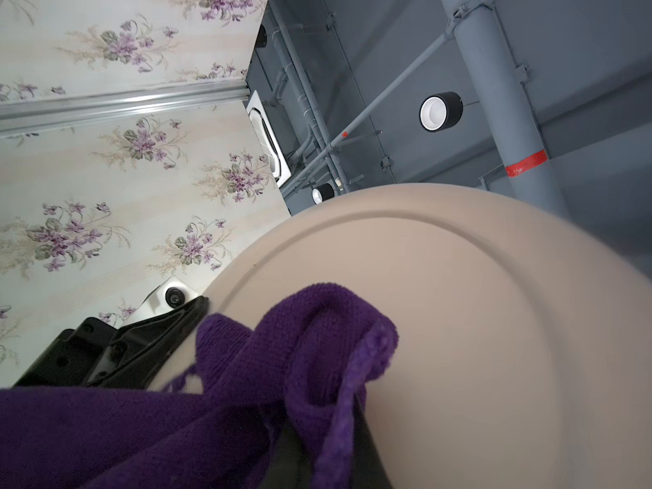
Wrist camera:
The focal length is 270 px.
Report the depth value at the surface at 223,168. (in centimeters)

Roughly 68.8 cm

The surface at 201,28 and the surface at 104,247: distance? (in centimeters)

Roughly 44.3 cm

The surface at 457,16 or the surface at 201,28, farther from camera?

The surface at 457,16

